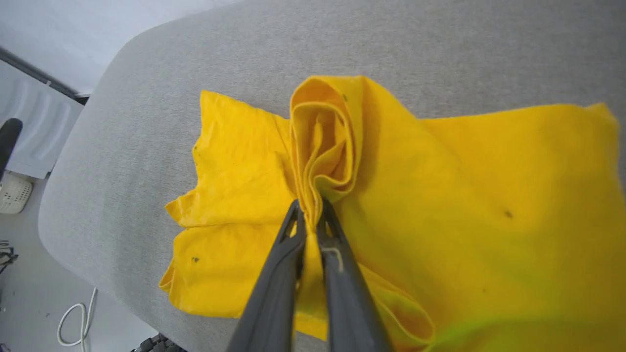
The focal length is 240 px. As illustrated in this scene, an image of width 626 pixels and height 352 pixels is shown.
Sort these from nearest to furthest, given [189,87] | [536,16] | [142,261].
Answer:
[536,16], [142,261], [189,87]

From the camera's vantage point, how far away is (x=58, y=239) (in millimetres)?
340

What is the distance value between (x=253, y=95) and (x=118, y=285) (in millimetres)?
266

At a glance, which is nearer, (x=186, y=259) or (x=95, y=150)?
(x=186, y=259)

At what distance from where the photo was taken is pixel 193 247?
218 mm

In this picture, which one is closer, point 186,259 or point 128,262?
point 186,259

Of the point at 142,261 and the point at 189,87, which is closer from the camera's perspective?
the point at 142,261

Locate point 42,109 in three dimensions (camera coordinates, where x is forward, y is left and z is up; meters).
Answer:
(1.054, 1.253, 0.307)

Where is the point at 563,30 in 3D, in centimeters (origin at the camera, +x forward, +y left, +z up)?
(17.3, -19.5, 11.2)

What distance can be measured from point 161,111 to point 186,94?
0.04 m

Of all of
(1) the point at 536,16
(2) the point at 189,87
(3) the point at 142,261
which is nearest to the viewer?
(1) the point at 536,16

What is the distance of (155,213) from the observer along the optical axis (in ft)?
0.89

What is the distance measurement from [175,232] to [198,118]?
0.439 ft

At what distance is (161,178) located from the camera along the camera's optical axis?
0.917 ft

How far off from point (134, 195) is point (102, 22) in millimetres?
838

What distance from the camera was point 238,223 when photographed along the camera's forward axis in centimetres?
20.9

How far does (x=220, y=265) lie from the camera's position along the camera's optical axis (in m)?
0.20

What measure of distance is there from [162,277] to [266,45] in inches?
11.15

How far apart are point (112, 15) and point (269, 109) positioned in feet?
2.78

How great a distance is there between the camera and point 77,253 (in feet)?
1.03

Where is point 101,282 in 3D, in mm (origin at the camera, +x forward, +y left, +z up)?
(281, 253, -130)

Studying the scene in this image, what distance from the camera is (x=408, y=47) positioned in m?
0.22

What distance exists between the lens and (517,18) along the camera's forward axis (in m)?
0.19
